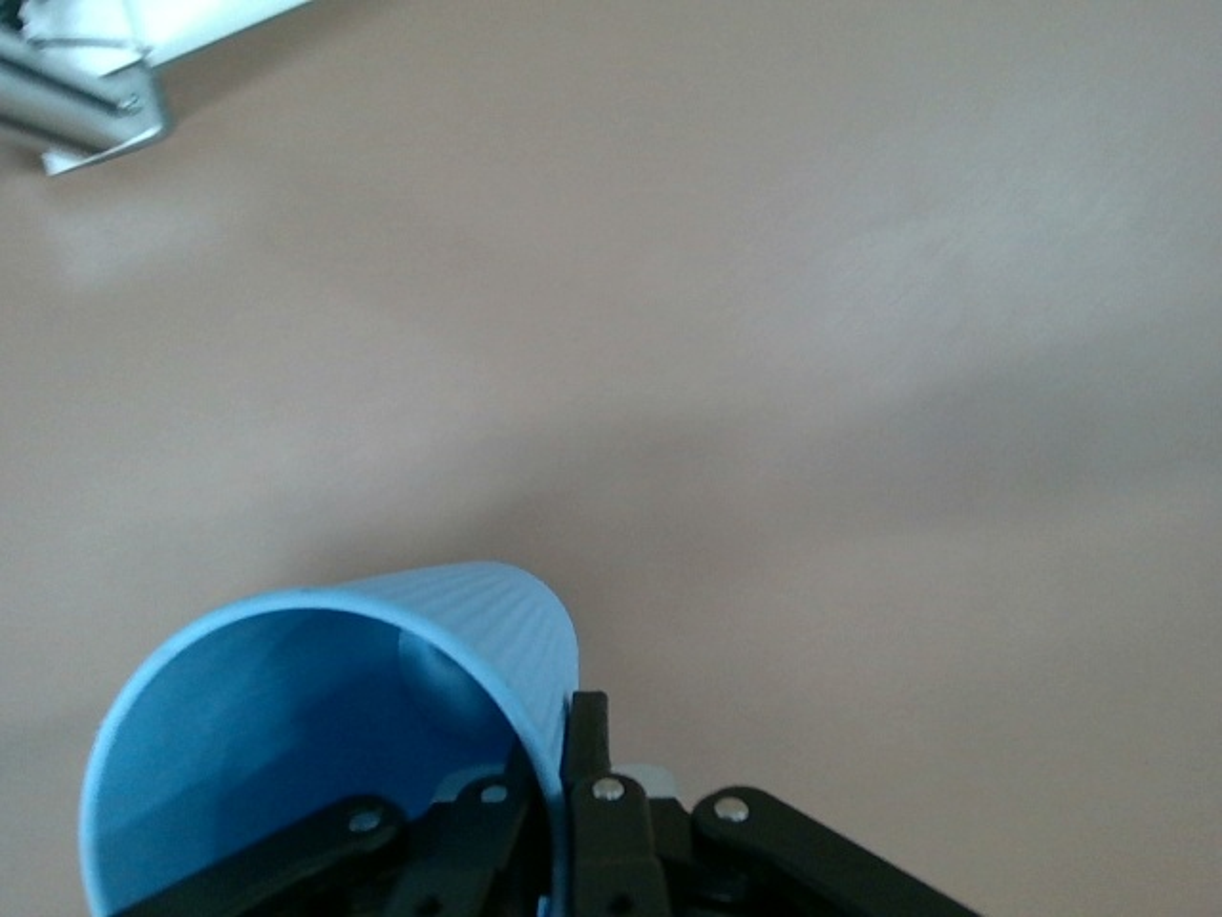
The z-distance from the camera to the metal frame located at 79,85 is 15.3 in.
